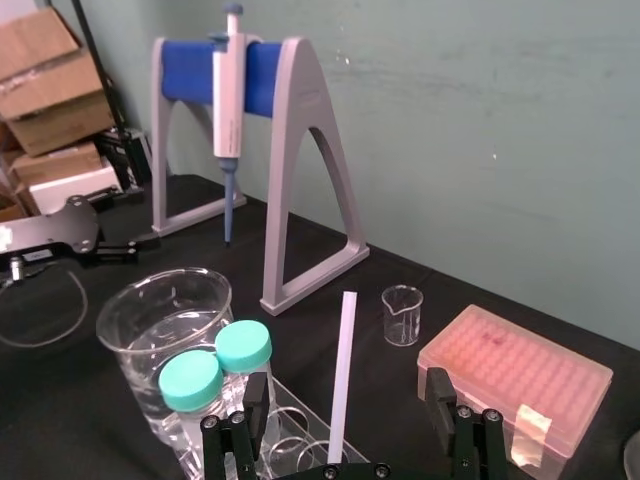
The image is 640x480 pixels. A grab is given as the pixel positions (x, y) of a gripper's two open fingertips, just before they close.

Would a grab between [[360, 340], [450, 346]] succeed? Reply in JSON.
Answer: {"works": false, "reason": "slips"}

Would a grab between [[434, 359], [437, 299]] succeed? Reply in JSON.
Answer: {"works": false, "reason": "slips"}

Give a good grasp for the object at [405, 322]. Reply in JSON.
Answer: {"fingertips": [[371, 318], [432, 322]]}

